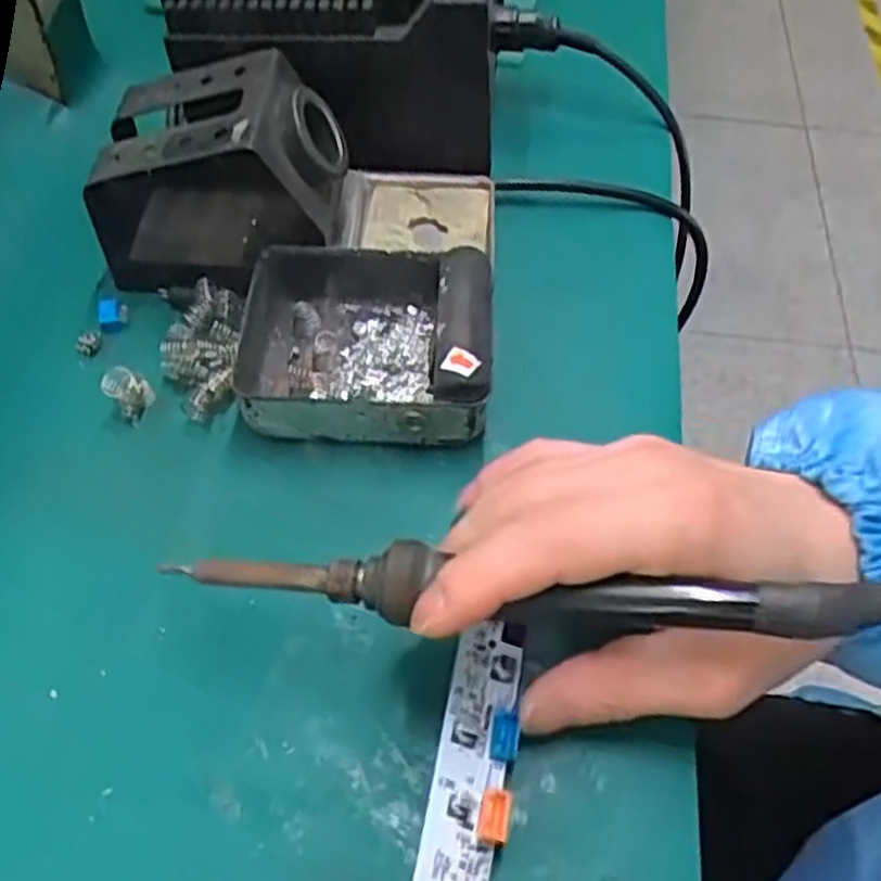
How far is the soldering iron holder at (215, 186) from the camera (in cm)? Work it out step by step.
Opposite edges: (91, 171), (346, 171)
Real span ≈ 10.6 cm
Apparent span = 346 - 91 = 255 px
Focal length ≈ 860 px
Distance = focal length · real span / apparent span = 860 · 10.6 / 255 = 35.7 cm
